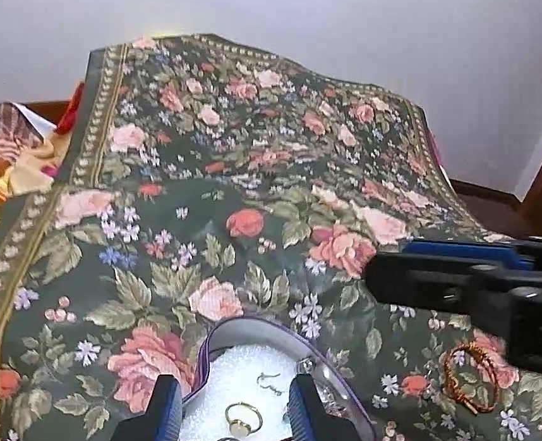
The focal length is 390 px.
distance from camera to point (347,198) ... 36.4cm
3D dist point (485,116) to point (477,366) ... 196.8cm
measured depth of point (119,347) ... 19.4cm
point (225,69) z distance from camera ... 74.0cm
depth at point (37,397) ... 15.9cm
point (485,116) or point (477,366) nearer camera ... point (477,366)
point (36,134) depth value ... 78.9cm
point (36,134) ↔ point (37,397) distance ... 82.2cm
